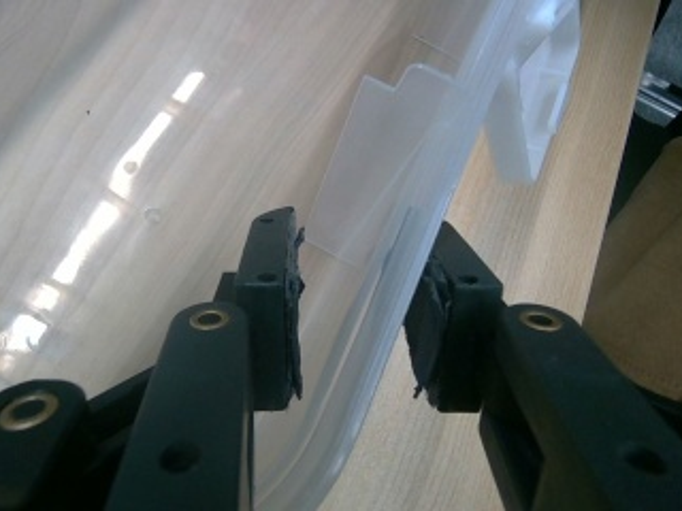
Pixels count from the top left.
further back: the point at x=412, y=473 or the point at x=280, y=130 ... The point at x=280, y=130
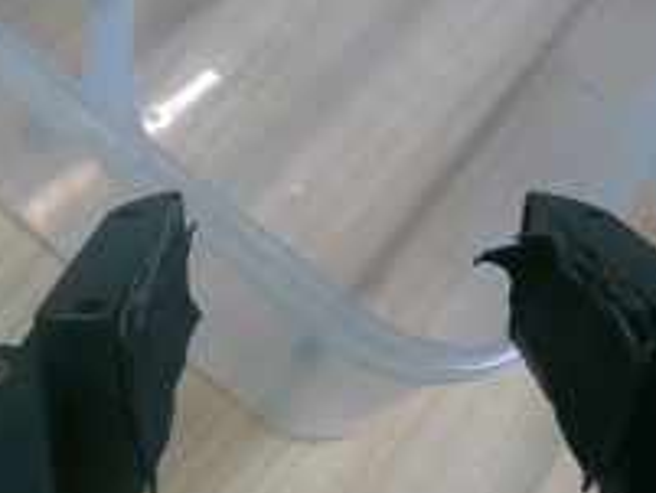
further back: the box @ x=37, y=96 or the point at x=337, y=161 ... The point at x=337, y=161
